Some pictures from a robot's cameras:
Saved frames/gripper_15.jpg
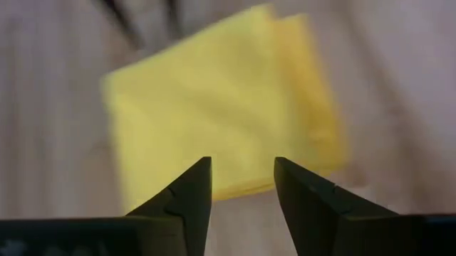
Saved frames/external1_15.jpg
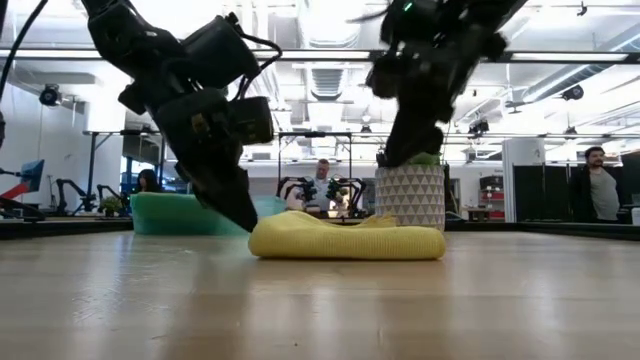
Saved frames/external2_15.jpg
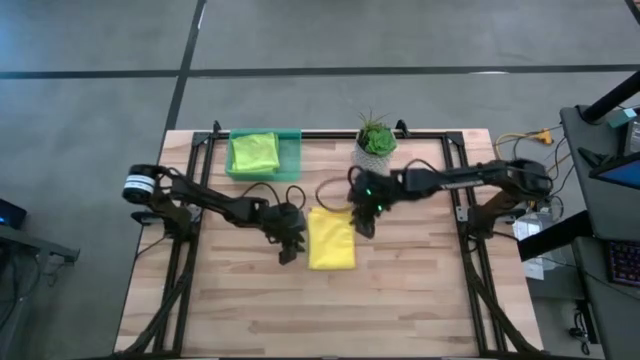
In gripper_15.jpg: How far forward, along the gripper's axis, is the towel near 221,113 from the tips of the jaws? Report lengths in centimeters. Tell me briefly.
Approx. 10.0 centimetres.

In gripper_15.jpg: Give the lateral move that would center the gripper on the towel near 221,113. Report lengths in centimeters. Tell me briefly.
Roughly 1.5 centimetres left.

